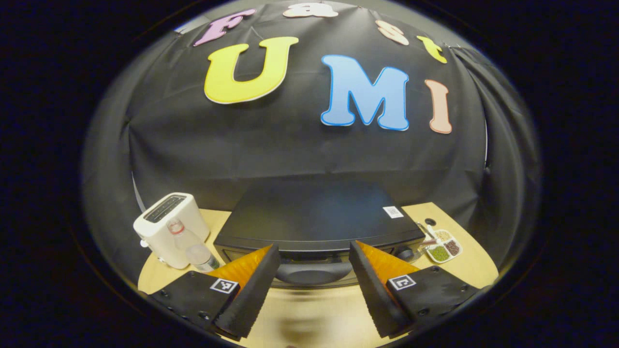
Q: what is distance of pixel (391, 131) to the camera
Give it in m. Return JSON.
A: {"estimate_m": 0.492}
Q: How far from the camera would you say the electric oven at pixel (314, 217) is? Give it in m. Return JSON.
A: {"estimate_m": 0.253}
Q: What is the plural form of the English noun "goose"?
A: Geese.
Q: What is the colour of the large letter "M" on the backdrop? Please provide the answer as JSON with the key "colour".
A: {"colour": "blue"}
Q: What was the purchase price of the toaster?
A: The photo cannot show that.
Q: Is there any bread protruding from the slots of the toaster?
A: No, there is none.
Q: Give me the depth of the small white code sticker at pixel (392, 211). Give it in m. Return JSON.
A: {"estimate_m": 0.257}
